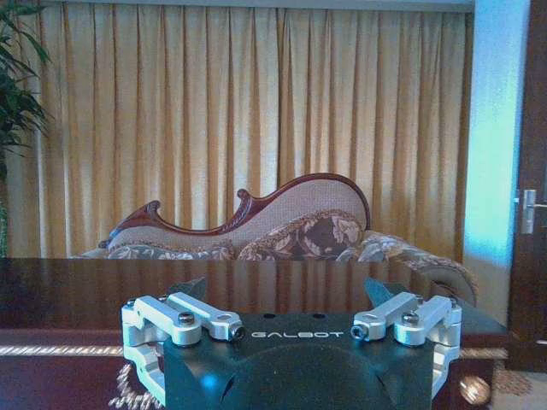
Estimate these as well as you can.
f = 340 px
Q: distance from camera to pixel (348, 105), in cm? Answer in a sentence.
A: From the viewpoint of this photo, pixel (348, 105) is 266.7 cm away.
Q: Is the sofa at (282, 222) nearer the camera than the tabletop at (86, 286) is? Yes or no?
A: no
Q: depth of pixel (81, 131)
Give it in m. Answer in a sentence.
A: Pixel (81, 131) has a depth from the camera of 2.596 m.
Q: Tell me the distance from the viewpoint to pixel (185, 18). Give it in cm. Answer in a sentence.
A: Measured from the camera, pixel (185, 18) is 254.9 cm away.
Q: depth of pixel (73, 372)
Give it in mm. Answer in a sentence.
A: Seen from the camera, pixel (73, 372) lies at a depth of 529 mm.
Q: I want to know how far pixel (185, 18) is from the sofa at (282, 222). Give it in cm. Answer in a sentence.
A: From pixel (185, 18) to the sofa at (282, 222) it is 177.2 cm.
